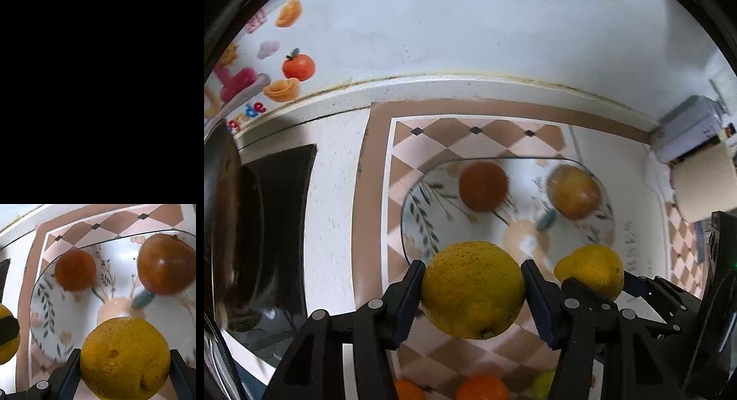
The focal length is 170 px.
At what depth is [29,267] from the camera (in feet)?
1.093

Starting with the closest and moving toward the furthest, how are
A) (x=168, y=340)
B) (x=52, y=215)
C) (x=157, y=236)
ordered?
(x=157, y=236)
(x=168, y=340)
(x=52, y=215)

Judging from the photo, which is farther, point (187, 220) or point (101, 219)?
point (101, 219)

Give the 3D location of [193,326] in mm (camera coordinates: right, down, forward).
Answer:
(104, 27, 160)

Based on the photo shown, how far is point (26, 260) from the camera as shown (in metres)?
0.352

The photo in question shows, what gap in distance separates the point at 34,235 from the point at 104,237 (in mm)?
205

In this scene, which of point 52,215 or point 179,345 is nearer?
point 179,345

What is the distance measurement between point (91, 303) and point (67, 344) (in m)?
0.067

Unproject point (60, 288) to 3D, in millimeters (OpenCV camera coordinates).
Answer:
(-60, -21, 262)

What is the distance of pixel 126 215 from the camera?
0.249 m

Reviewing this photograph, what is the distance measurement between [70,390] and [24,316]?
0.257 metres

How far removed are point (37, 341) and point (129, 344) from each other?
0.187 metres

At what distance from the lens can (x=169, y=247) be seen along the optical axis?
134mm

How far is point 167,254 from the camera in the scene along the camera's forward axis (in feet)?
0.439

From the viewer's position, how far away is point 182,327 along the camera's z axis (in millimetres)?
166

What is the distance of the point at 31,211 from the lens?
1.065ft

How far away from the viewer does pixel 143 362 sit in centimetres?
8.4

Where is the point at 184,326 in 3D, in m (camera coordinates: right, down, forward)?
(0.095, 0.027, 0.165)

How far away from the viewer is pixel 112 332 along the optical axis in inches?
3.81

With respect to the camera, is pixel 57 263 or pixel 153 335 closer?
pixel 153 335

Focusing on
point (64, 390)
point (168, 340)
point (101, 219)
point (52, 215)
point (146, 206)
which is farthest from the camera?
point (52, 215)

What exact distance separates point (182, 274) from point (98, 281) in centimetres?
12.3

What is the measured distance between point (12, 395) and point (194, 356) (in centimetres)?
15.8
